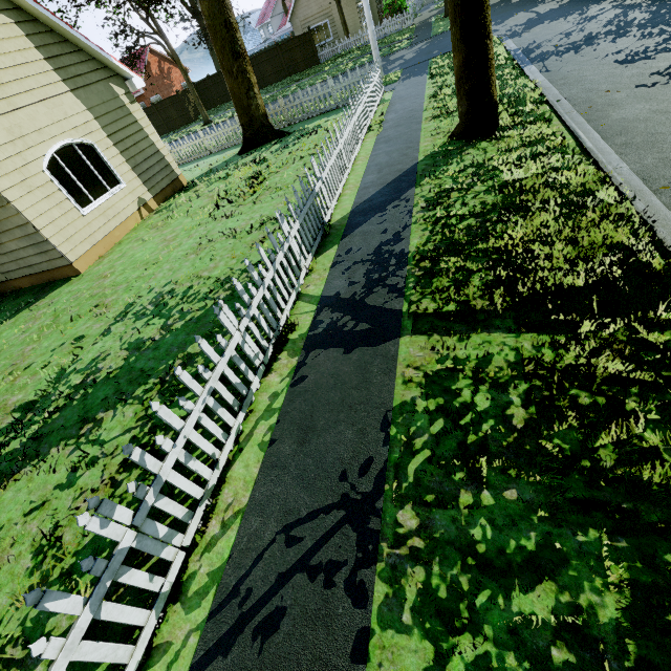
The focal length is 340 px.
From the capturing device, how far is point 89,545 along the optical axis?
3229 millimetres

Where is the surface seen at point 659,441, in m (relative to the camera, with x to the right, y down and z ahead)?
(2.35, 0.77, 2.43)

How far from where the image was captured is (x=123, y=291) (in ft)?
24.2

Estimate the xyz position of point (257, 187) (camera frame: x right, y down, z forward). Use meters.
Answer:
(-2.23, -4.24, 9.59)

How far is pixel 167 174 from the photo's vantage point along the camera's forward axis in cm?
1240

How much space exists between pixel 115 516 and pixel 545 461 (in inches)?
124

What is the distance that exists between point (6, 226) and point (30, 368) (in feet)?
16.0

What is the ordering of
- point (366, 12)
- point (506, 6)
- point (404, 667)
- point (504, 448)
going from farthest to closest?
point (506, 6), point (366, 12), point (504, 448), point (404, 667)

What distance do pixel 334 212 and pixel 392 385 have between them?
461 cm

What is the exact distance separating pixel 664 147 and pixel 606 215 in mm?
1977

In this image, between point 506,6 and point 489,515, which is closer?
point 489,515

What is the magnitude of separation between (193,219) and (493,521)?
9.88m

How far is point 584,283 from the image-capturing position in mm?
3578

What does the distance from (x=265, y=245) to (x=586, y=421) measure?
559cm

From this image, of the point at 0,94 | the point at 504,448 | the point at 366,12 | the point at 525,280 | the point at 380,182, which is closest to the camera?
the point at 504,448

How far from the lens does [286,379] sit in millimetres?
4016

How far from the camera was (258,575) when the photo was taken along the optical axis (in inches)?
103

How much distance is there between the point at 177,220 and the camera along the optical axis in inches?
387

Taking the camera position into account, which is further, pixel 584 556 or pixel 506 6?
pixel 506 6

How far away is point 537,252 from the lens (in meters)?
4.09

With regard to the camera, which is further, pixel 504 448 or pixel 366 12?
pixel 366 12

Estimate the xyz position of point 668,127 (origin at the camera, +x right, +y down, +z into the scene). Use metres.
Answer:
(5.20, -3.25, 5.24)

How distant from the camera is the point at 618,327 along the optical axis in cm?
316
